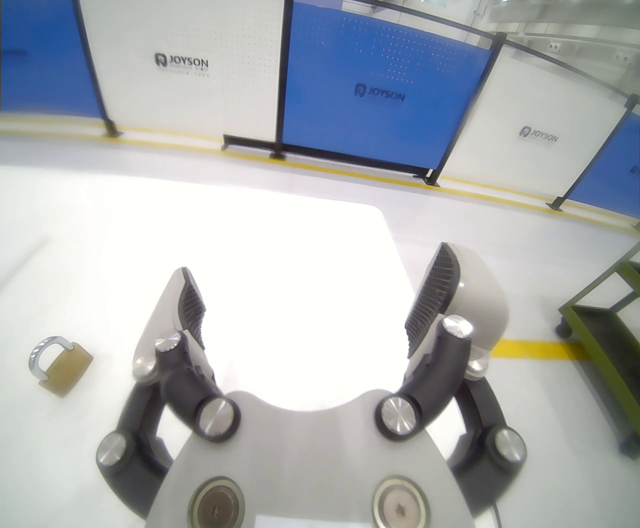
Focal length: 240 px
**Question:** Depth to the padlock seen at [64, 370], please. Use m.
**Answer:** 0.21 m

**Question:** how far away is point [456, 92] from the camera in this shot
Use m.
**Answer:** 1.76 m

**Question:** Tell me if point [236, 267] is farther away than point [285, 111]. Yes or no?
**Answer:** no

**Question:** How far is point [131, 212] from where the picture was taken? Use m.
**Answer:** 0.41 m

**Question:** What is the true 3D distance from the padlock seen at [64, 370] to point [524, 66]? Use m.
**Answer:** 2.70 m

**Question:** what depth is point [463, 143] at
Use m.
**Answer:** 2.02 m

**Question:** How far from the camera would you say point [147, 98] is? Use m.
**Answer:** 1.81 m

**Question:** What is the distance between the camera and point [524, 66]? Use m.
**Answer:** 1.61 m

